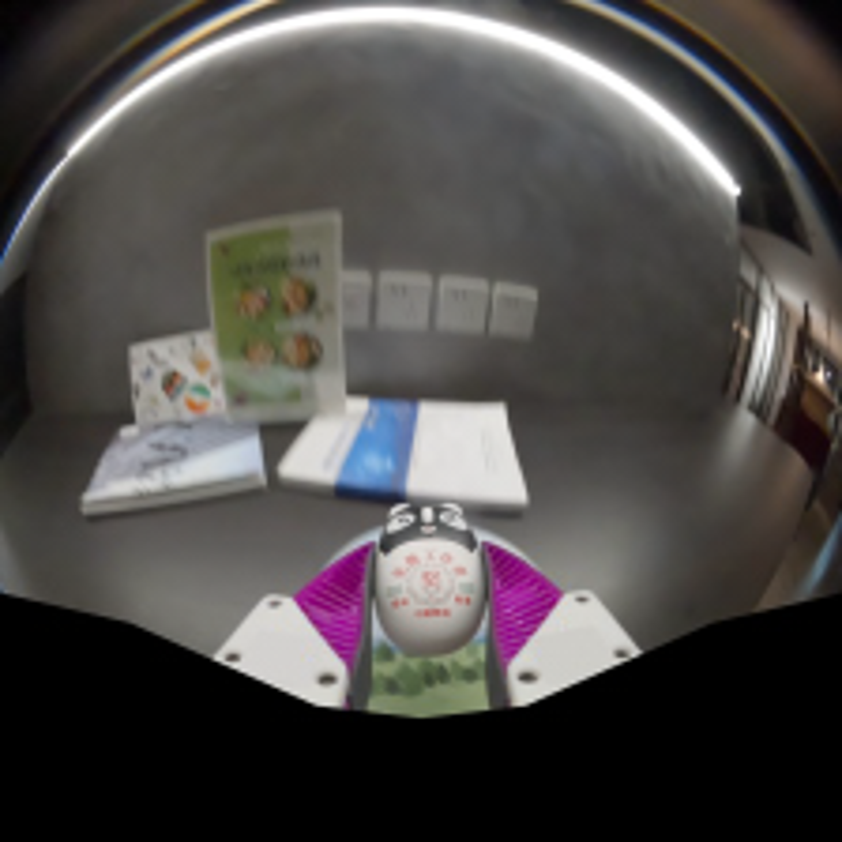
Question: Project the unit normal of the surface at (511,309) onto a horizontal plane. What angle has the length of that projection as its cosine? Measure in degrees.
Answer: 0 deg

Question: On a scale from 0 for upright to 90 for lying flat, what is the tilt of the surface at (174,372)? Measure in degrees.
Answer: 16 deg

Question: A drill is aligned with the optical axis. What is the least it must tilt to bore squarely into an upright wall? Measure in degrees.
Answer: 27 deg

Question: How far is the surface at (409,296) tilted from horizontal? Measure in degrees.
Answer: 90 deg

